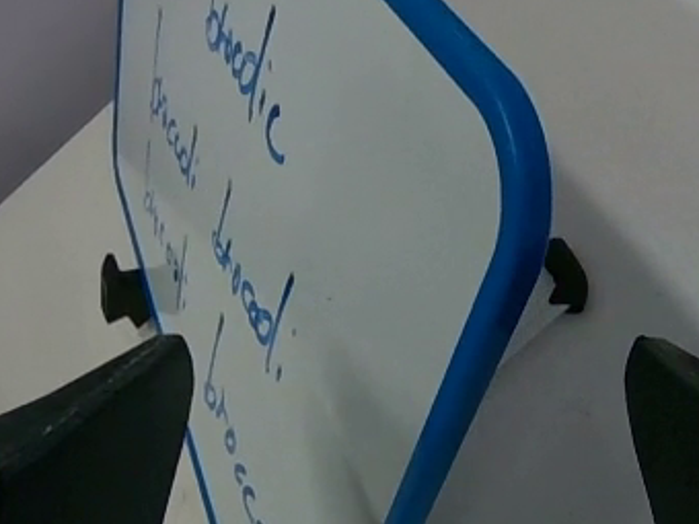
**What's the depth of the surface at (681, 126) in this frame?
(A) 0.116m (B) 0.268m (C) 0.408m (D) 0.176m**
B

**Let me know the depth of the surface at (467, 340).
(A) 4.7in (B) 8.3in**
A

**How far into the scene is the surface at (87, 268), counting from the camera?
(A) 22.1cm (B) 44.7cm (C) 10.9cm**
B

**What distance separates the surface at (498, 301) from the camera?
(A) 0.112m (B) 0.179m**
A

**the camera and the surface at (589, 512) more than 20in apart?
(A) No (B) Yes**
A

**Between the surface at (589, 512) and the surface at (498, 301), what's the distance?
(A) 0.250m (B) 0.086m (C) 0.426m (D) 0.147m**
D

